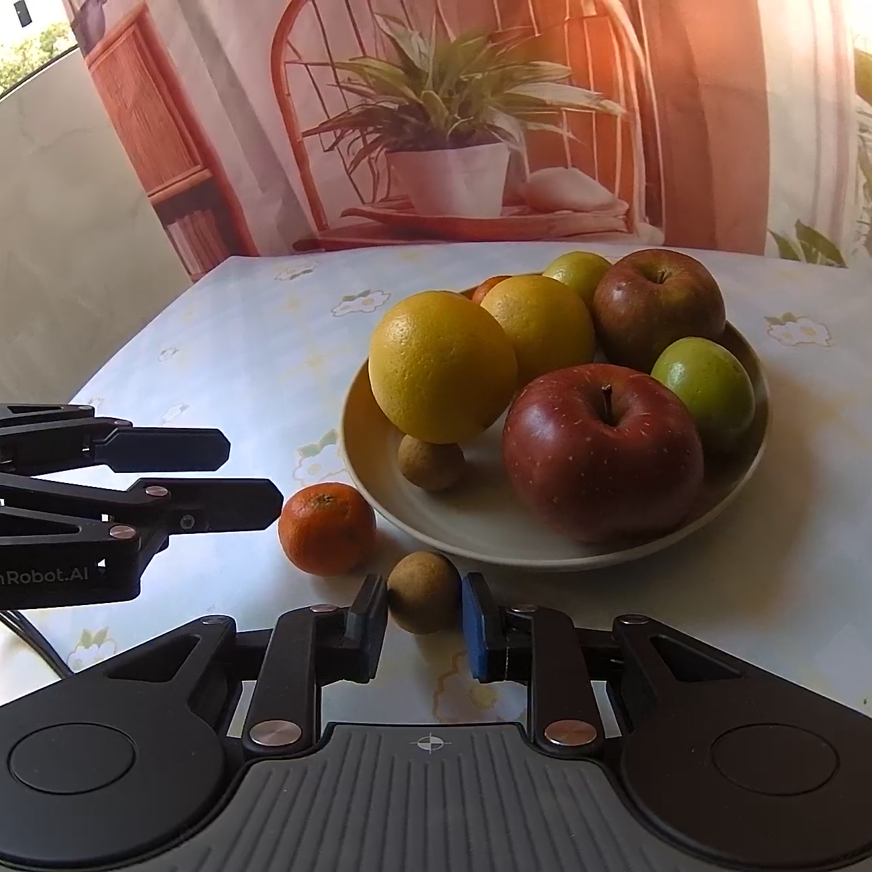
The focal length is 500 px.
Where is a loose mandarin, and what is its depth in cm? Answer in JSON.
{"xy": [327, 528], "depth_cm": 18.6}
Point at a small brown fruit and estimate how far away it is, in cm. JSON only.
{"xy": [424, 591], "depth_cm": 13.8}
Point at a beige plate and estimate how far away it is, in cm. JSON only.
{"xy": [743, 470], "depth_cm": 15.6}
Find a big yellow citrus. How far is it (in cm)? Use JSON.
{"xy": [441, 366], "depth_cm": 16.8}
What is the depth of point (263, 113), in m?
0.47
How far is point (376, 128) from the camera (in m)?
0.45
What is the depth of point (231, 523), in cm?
16.0
